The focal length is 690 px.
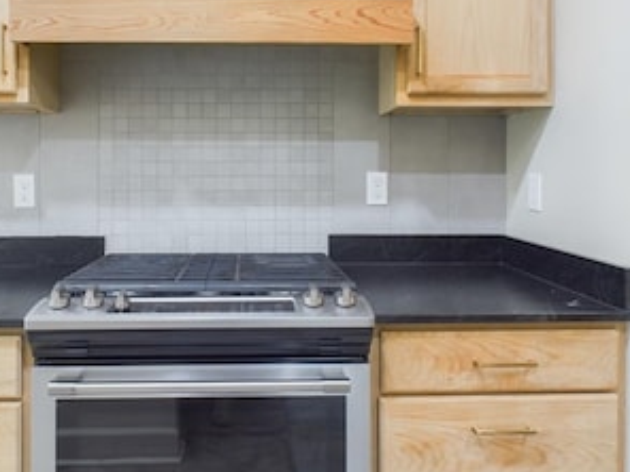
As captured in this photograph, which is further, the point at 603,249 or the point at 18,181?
the point at 18,181

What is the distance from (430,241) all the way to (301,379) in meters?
0.89

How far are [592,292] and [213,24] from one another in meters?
1.15

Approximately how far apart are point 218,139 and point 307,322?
86 centimetres

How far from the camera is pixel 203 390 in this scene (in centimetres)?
155

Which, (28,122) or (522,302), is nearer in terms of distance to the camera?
(522,302)

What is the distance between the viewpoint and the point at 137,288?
5.45 feet

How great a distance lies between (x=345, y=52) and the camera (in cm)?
220

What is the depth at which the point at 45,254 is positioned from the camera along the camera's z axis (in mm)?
2162

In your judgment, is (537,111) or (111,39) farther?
(537,111)

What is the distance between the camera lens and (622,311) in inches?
65.0

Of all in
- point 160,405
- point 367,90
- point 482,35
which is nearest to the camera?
point 160,405

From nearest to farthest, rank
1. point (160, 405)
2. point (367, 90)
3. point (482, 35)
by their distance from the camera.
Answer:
point (160, 405)
point (482, 35)
point (367, 90)

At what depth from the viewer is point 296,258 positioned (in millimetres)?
2177

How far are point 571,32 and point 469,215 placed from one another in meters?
0.71

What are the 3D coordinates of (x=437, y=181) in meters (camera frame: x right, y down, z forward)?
(0.40, -0.19, 2.31)

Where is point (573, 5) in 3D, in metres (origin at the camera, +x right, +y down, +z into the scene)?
(0.67, -0.61, 1.80)

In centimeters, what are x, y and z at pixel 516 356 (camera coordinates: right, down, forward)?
(45, 26, 166)

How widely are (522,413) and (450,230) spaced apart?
78 cm

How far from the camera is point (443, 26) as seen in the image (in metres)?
1.88

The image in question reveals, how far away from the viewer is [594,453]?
1700 mm

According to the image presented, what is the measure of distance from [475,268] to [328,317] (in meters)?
0.84

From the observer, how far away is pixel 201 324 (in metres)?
1.53
